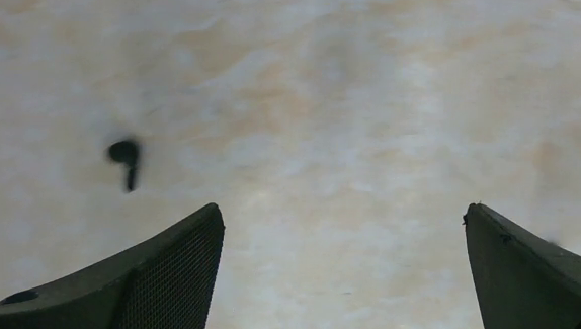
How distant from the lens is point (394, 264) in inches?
12.02

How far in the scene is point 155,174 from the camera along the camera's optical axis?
274mm

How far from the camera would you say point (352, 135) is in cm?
27.7

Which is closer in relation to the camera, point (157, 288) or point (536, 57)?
point (157, 288)

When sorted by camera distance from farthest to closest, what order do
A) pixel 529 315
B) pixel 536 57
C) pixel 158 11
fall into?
pixel 536 57 > pixel 158 11 > pixel 529 315

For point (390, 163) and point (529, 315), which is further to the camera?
point (390, 163)

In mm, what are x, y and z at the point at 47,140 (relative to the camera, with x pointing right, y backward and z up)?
(-136, -264, 14)

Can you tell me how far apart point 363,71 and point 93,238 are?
7.63 inches

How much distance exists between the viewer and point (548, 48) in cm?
27.2

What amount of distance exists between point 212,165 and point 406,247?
0.144 m

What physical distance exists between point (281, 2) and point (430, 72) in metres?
0.102

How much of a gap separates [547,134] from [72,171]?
1.011 feet

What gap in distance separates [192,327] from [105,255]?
18.6cm

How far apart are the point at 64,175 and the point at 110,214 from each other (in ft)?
0.110

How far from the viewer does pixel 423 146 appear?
28.3cm

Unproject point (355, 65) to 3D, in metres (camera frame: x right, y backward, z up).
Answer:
(0.041, -0.265, 0.061)

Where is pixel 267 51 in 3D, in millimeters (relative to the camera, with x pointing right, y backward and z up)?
(-13, -259, 67)

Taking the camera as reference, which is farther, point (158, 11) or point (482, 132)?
point (482, 132)

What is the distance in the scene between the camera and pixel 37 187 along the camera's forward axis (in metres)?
0.270

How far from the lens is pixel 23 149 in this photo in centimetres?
26.4

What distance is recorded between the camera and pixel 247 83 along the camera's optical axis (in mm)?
264

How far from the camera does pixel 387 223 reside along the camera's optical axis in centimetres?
29.6

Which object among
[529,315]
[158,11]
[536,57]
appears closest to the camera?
[529,315]
